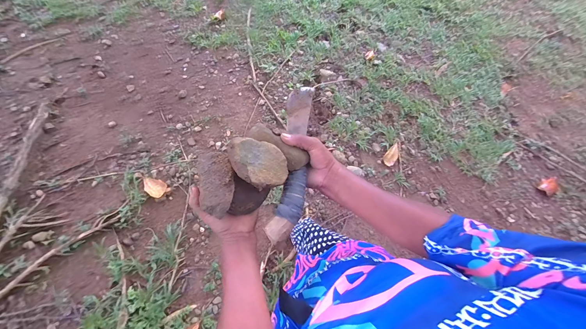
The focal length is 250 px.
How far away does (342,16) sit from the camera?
2.30 metres

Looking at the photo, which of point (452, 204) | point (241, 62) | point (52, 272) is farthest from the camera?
point (241, 62)

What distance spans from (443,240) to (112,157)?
1.81 metres

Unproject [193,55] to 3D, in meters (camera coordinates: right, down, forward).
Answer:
(-0.770, -0.846, 1.977)

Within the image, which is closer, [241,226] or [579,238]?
[241,226]

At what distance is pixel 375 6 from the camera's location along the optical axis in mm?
2390

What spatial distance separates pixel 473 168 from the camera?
6.016ft

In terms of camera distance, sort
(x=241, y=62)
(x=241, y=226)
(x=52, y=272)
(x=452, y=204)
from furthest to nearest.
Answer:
(x=241, y=62), (x=452, y=204), (x=52, y=272), (x=241, y=226)

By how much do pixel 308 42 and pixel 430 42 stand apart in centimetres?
117.6

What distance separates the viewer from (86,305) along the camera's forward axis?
118.3 centimetres

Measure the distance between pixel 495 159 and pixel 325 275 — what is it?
210.3cm

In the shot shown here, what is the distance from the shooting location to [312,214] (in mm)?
1454

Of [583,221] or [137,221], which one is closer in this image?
[137,221]

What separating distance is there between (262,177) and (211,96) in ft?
5.28

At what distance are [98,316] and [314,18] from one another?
250.1 cm

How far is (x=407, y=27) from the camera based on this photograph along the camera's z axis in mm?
2349

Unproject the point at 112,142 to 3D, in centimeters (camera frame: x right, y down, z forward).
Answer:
(-114.5, -13.8, 162.2)

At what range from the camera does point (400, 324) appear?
8.96 inches

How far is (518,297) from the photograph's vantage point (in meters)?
0.20

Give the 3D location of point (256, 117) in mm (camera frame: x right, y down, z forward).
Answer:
(-244, -318, 1725)

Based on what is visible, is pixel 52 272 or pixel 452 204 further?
pixel 452 204

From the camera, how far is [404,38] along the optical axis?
2264mm

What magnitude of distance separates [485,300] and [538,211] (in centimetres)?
221.9
